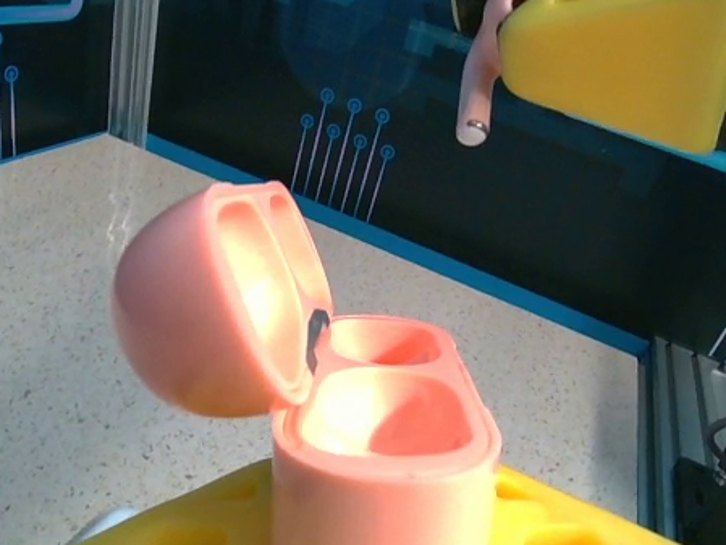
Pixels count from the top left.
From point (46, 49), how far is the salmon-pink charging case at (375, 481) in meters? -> In the real scene, point (46, 49) and the salmon-pink charging case at (375, 481) are separated by 0.801 m, point to point.
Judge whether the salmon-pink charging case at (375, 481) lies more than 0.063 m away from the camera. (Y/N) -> N
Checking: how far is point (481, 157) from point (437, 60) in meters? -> Taking depth into account, point (481, 157) and point (437, 60) are 0.118 m apart.
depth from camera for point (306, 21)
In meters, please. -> Point (306, 21) lies at roughly 0.729 m from the camera.
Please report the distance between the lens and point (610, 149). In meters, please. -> Point (610, 149) is at a depth of 0.658 m.
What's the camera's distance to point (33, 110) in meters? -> The range from the camera to point (33, 110) is 0.729 m.
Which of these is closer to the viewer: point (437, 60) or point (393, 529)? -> Looking at point (437, 60) and point (393, 529), what sits nearer the lens is point (393, 529).
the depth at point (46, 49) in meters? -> The depth at point (46, 49) is 0.711 m.
